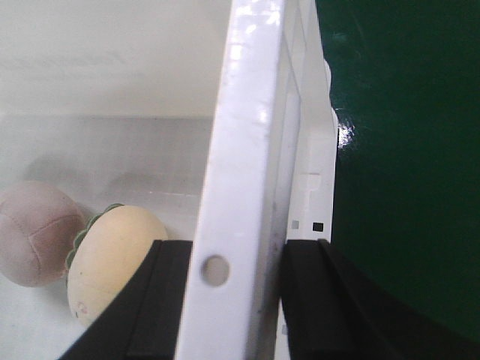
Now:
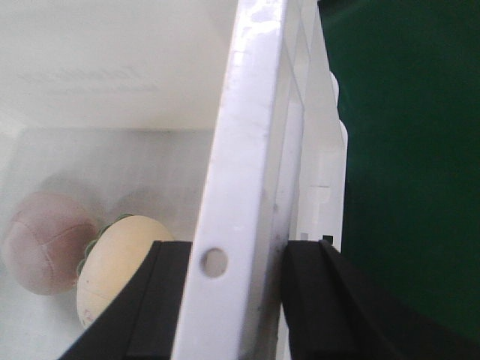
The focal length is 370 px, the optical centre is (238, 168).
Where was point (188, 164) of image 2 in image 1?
[179, 154]
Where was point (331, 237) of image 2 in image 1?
[321, 224]
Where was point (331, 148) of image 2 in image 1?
[323, 135]
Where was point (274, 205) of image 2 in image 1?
moved
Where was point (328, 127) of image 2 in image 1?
[320, 112]
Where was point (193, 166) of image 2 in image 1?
[185, 155]
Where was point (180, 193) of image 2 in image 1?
[171, 183]
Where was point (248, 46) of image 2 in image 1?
moved
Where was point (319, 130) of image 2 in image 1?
[312, 115]
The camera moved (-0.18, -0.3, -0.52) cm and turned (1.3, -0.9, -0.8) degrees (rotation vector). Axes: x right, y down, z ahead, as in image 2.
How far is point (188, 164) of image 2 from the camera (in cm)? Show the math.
In image 1: (179, 154)
Lens distortion: small
With the camera's turn undone = (179, 154) rotated by (-1.3, 0.9, 0.8) degrees = (185, 162)
Parallax in x = 185 - 188 = -3 px, too small to triangulate
Estimated depth: about 37.5 cm
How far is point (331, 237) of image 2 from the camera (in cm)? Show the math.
In image 1: (321, 224)
Lens distortion: small
With the camera's turn undone = (321, 224) rotated by (-1.3, 0.9, 0.8) degrees = (327, 234)
Parallax in x = 327 - 331 = -4 px, too small to triangulate
Estimated depth: about 28.5 cm
